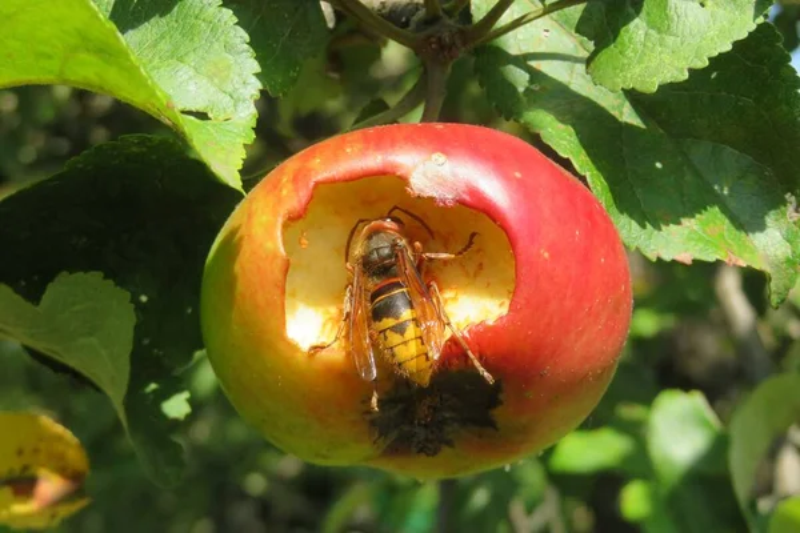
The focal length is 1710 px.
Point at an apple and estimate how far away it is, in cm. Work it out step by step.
Position in the image: (486, 296)
Edges: (202, 312), (630, 288)
Apparent span = √((630 - 202)² + (312 - 288)²) = 429 px
Real span ≈ 6.4 cm
Distance from the camera = focal length × real span / apparent span = 1710 × 6.4 / 429 = 25.5 cm
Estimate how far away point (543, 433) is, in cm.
26.0
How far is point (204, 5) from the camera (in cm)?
25.7
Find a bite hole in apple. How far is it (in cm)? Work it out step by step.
Position in the image: (374, 200)
Edges: (288, 256), (512, 256)
Apparent span = 512 - 288 = 224 px
Real span ≈ 3.5 cm
Distance from the camera = focal length × real span / apparent span = 1710 × 3.5 / 224 = 26.7 cm
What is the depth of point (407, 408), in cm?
25.9
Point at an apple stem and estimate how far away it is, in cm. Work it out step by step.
Position in the image: (399, 107)
Edges: (351, 128), (426, 87)
Apparent span = √((426 - 351)² + (128 - 87)²) = 85 px
Real span ≈ 1.5 cm
Distance from the camera = focal length × real span / apparent span = 1710 × 1.5 / 85 = 30.2 cm
